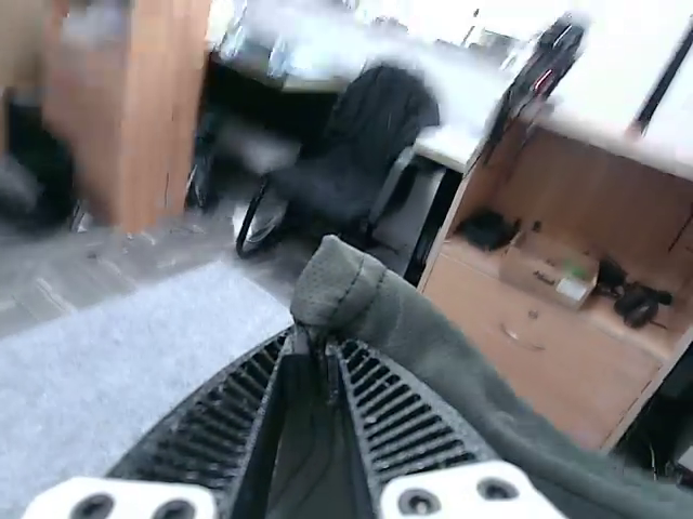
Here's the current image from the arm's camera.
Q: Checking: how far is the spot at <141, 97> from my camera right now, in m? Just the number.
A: 1.509
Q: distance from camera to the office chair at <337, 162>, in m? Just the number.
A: 1.690
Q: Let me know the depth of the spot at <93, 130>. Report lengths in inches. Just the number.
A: 62.2
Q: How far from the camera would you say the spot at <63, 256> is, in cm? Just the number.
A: 143.9
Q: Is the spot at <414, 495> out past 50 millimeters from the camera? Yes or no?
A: yes
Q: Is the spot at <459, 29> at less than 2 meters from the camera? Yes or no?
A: yes
